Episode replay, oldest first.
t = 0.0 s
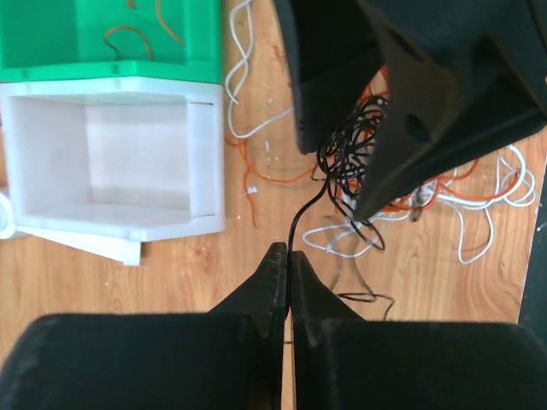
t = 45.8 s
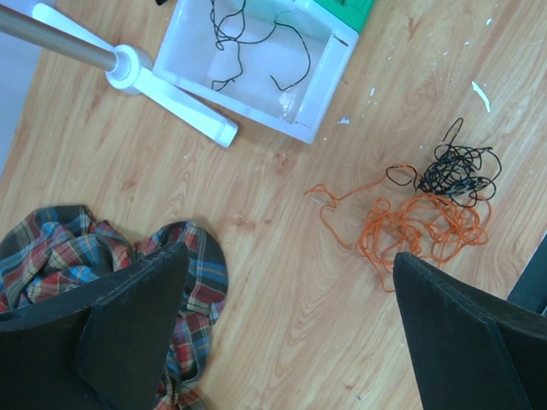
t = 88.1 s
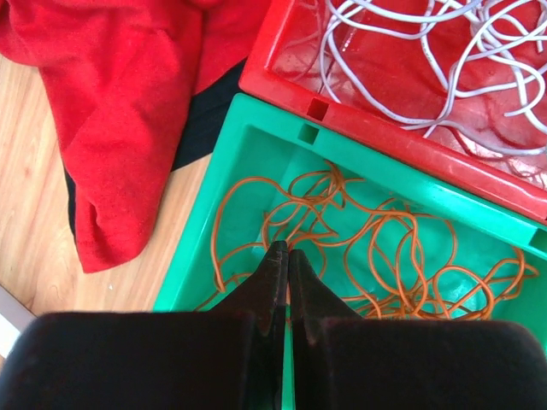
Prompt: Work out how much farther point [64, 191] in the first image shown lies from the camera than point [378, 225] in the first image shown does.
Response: The additional distance from the camera to point [64, 191] in the first image shown, beyond point [378, 225] in the first image shown, is 67 millimeters.

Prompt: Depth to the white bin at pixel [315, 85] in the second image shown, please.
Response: Judging by eye, the white bin at pixel [315, 85] in the second image shown is 369 millimeters from the camera.

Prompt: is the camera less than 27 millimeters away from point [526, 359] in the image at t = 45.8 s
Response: No

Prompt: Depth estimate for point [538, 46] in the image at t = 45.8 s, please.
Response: The distance between the lens and point [538, 46] in the image at t = 45.8 s is 331 millimeters.

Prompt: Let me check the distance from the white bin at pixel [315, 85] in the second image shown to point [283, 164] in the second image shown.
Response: The segment joining the white bin at pixel [315, 85] in the second image shown and point [283, 164] in the second image shown has a length of 99 millimeters.

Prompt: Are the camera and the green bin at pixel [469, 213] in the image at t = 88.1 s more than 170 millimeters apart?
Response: No

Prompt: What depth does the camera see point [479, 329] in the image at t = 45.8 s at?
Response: The camera's distance to point [479, 329] in the image at t = 45.8 s comes out to 78 millimeters.

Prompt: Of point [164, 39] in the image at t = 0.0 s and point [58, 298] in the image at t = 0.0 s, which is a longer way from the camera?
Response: In terms of distance to the camera, between point [164, 39] in the image at t = 0.0 s and point [58, 298] in the image at t = 0.0 s the larger belongs to point [58, 298] in the image at t = 0.0 s.

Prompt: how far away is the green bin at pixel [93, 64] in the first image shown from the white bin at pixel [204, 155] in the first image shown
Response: The 3D distance between the white bin at pixel [204, 155] in the first image shown and the green bin at pixel [93, 64] in the first image shown comes to 101 millimeters.

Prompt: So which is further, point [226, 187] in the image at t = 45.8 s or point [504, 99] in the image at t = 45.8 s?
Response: Between point [226, 187] in the image at t = 45.8 s and point [504, 99] in the image at t = 45.8 s, the greater distance from the camera belongs to point [226, 187] in the image at t = 45.8 s.

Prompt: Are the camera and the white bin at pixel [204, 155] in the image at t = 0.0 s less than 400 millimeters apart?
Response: Yes

